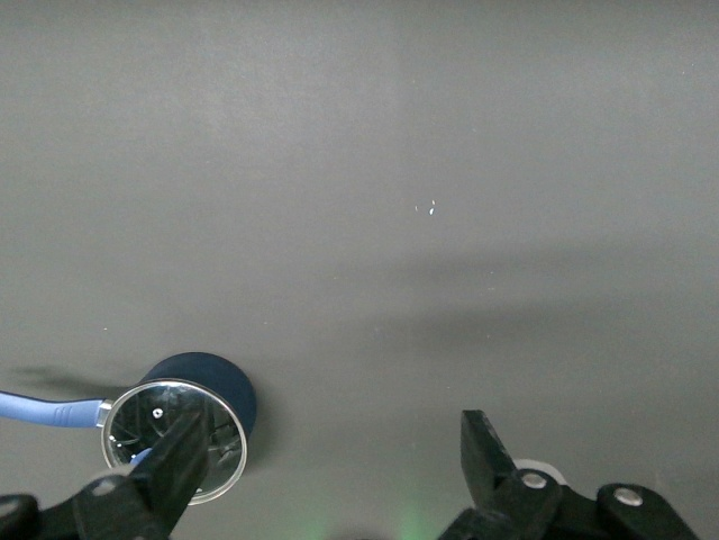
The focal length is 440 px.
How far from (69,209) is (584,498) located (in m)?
0.604

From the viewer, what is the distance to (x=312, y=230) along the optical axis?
53.7 centimetres

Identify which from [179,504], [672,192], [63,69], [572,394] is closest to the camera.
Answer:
[179,504]

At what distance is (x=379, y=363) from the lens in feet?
1.924

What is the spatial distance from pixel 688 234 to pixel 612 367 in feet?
0.643

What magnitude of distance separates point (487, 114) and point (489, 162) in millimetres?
55

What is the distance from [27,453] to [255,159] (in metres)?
0.537

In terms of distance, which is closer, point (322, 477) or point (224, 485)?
point (224, 485)

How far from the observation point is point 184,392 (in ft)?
1.648

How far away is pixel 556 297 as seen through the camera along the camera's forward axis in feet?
1.854

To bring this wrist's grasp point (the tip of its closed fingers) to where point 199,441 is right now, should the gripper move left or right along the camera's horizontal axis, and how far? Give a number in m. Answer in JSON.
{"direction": "left", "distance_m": 0.045}

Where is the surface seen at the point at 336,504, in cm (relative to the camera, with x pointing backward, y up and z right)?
(-64.5, -34.2, -4.0)

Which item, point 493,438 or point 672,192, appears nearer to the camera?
point 493,438

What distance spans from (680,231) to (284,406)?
56.3 centimetres

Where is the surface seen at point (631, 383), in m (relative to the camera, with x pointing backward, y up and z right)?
(-0.600, -0.150, 0.374)

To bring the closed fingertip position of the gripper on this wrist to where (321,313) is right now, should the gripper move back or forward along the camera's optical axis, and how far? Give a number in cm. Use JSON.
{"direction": "forward", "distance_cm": 40.2}

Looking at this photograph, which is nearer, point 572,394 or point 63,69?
point 63,69

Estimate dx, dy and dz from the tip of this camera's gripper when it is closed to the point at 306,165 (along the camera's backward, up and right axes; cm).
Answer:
(-35.2, 19.1, -5.7)

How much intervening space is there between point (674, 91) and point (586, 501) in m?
0.566

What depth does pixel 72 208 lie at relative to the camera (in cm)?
52.6

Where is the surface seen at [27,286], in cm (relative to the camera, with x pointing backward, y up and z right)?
(-55.1, -1.5, -42.8)

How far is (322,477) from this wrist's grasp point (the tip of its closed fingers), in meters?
0.525

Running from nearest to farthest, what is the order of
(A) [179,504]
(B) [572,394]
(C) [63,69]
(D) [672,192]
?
1. (A) [179,504]
2. (C) [63,69]
3. (D) [672,192]
4. (B) [572,394]

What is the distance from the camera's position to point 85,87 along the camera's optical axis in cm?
49.0

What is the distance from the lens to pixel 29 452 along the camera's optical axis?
2.021 feet

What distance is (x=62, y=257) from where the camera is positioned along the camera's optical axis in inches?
21.33

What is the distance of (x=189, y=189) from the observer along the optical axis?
522 mm
